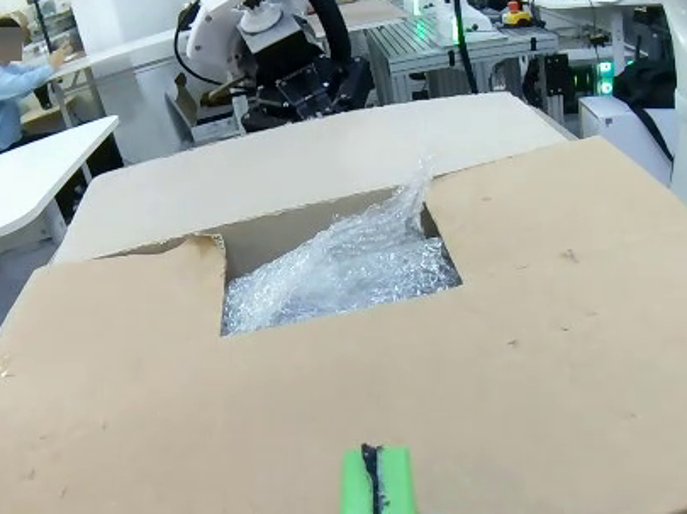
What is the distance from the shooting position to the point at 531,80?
87.15 inches

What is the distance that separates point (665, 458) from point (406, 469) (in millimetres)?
82

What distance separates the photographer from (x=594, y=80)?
243.8 centimetres

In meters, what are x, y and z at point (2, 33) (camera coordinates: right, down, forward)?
(-1.884, -1.292, 2.915)

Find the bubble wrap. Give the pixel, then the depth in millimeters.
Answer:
(336, 260), 296 millimeters

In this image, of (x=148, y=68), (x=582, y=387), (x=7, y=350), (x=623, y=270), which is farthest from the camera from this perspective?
(x=148, y=68)

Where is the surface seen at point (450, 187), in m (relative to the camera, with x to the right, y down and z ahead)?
(0.058, -0.038, 0.330)

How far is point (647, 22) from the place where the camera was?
1992mm

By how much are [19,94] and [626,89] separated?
3031mm

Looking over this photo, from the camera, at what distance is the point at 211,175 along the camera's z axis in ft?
1.338

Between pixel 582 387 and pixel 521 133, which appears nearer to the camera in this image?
pixel 582 387

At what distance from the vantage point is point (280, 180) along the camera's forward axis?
37.8cm

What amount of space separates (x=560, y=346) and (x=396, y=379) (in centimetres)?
5.8

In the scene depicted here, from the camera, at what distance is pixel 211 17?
53.3 centimetres

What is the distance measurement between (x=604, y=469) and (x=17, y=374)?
0.774 ft

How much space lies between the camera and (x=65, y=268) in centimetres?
32.7

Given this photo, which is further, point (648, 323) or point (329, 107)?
point (329, 107)

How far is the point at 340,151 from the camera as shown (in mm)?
403
